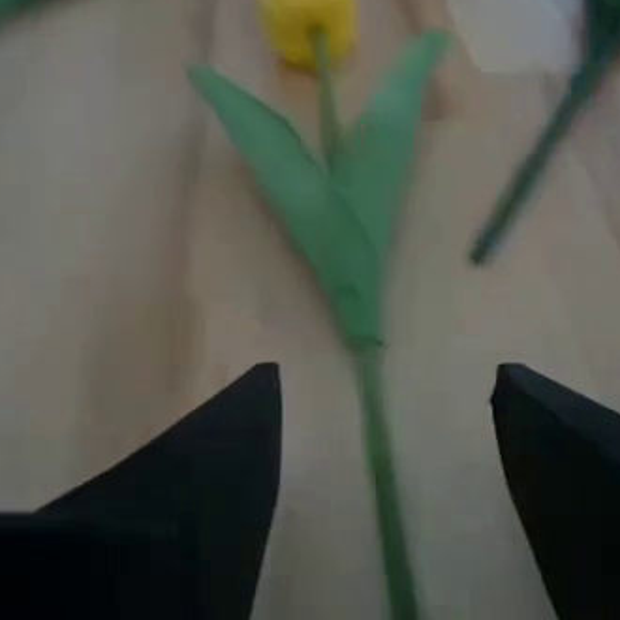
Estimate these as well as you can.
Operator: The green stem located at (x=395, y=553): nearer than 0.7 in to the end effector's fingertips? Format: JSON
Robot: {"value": false}
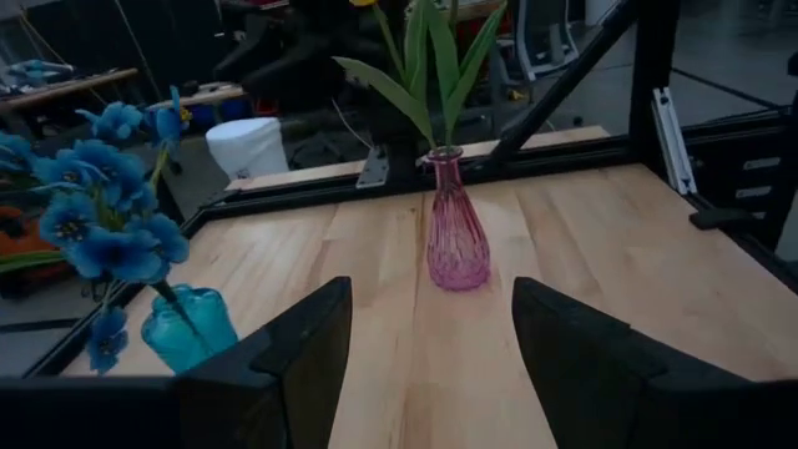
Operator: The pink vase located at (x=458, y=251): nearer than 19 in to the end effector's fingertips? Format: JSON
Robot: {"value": true}
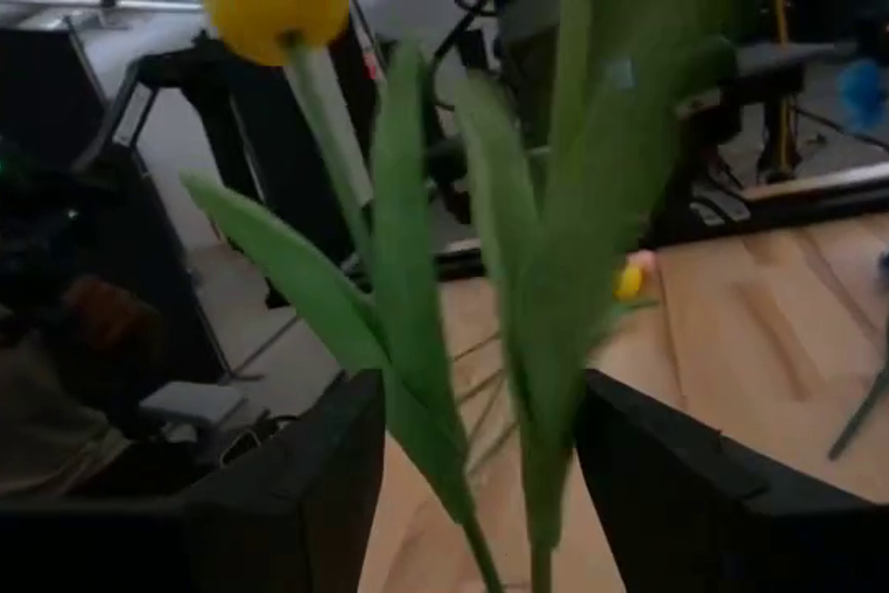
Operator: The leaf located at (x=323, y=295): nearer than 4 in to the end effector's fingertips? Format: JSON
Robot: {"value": true}
